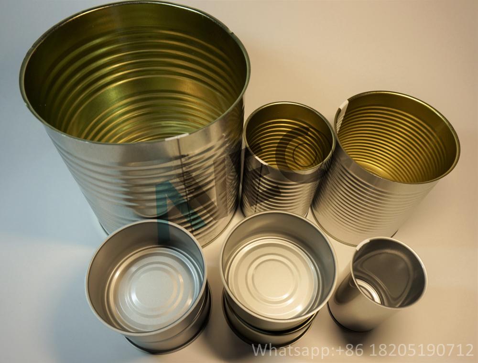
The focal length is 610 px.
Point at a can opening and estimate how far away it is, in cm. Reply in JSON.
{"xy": [133, 72], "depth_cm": 48.0}
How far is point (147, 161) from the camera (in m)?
0.367
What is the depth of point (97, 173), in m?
0.377
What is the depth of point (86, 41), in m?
0.439
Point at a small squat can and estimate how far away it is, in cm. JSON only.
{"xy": [151, 285], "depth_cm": 42.4}
